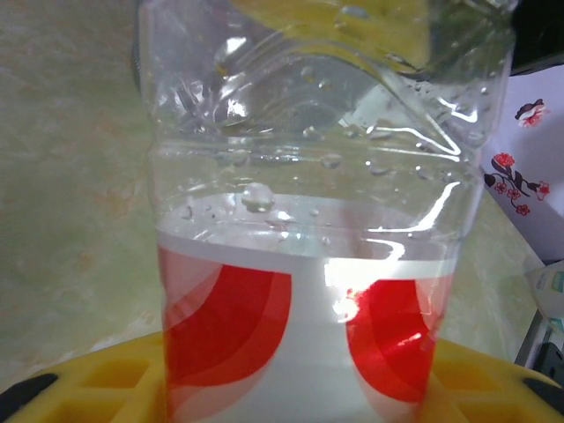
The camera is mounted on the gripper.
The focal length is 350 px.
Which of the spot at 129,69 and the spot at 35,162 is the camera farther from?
the spot at 129,69
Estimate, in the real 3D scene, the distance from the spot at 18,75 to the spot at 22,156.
~7.6 centimetres
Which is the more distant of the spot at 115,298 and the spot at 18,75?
the spot at 18,75
